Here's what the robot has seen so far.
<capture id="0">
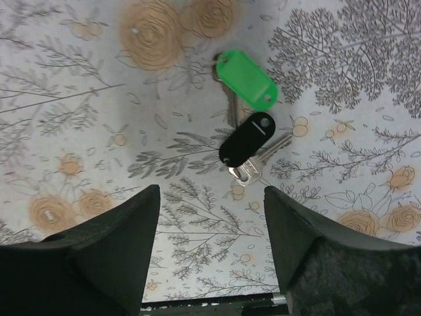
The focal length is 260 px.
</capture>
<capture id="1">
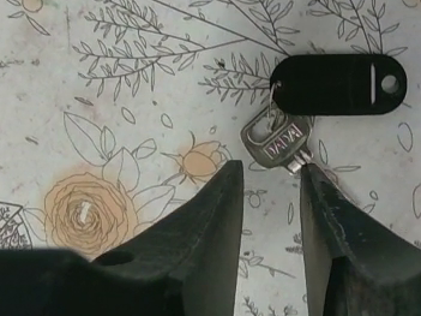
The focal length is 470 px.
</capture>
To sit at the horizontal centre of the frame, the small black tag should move left.
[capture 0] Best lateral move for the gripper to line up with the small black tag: right.
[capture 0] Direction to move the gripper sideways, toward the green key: right.
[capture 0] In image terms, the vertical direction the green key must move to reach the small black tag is down.
